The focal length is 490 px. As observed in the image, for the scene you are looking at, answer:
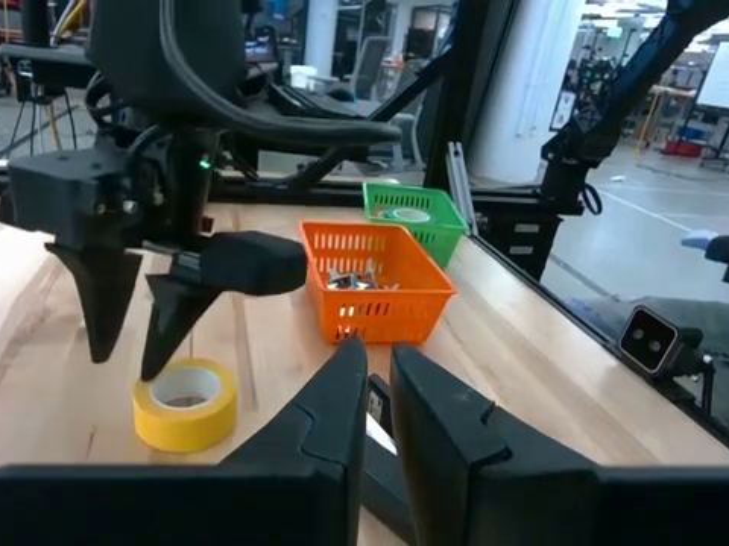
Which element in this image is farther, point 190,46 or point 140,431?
point 140,431

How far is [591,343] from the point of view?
0.47 meters

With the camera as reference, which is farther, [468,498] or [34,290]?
[34,290]

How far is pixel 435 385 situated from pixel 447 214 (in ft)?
1.80

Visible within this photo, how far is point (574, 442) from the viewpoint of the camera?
0.34m

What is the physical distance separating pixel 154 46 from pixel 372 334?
270mm

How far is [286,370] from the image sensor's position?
1.196 feet

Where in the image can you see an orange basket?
[366,310]

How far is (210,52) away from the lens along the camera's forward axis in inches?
8.04

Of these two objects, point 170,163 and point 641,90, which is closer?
point 170,163

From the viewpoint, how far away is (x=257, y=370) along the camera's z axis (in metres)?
0.36

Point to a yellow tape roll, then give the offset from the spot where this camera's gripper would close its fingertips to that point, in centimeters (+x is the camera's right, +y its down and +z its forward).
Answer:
(186,408), offset (-10.9, 6.0, 17.3)

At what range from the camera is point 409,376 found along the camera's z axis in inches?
3.45

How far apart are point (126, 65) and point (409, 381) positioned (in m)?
0.19

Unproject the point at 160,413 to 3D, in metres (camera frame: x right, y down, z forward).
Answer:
(-0.118, 0.081, 0.275)

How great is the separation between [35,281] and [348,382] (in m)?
0.44

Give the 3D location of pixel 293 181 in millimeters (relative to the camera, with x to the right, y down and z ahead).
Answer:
(-104, -133, 712)

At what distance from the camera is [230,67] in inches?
8.32

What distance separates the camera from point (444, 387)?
0.271 feet
